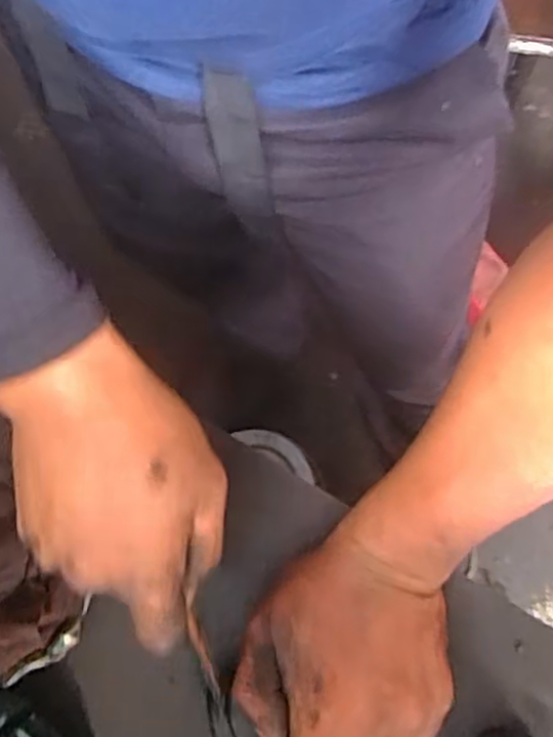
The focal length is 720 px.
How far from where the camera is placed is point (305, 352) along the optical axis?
1305 millimetres

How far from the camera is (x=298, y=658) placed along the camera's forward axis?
36.9 centimetres

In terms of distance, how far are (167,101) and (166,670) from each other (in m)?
0.344

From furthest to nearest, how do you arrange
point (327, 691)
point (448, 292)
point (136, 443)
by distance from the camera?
point (448, 292) > point (327, 691) > point (136, 443)

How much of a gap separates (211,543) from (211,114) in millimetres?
260

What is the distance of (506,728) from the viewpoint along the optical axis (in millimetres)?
415

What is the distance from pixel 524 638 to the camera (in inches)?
16.87

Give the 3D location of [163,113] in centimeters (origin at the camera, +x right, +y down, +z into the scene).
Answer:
(-7.1, -16.1, 45.4)

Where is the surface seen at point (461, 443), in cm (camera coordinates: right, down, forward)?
(8.6, 3.5, 33.4)

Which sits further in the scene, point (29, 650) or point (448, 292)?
point (448, 292)

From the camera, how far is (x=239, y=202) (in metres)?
0.520

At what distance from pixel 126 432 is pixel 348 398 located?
38.84 inches

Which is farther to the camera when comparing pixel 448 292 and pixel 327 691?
pixel 448 292

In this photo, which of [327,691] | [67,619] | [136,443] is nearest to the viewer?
[136,443]

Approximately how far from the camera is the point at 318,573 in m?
0.386

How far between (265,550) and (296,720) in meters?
0.106

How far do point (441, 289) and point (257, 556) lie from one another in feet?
0.971

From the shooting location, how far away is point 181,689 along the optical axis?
418 millimetres

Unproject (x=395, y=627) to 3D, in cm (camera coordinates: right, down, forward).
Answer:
(6.2, 13.6, 37.5)

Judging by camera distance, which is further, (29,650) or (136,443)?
(29,650)

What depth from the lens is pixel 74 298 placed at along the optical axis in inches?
12.15

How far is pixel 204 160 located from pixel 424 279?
19.9 cm

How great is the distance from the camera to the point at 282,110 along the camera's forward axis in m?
0.458
